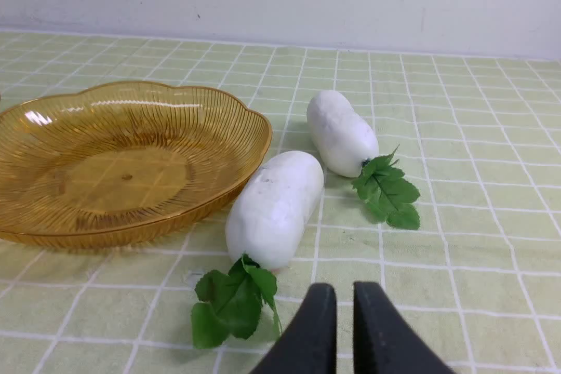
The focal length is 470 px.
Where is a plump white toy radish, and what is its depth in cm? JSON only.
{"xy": [343, 134], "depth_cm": 39.5}
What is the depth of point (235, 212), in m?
0.303
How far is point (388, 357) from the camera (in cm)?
8.0
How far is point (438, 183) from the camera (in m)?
0.432
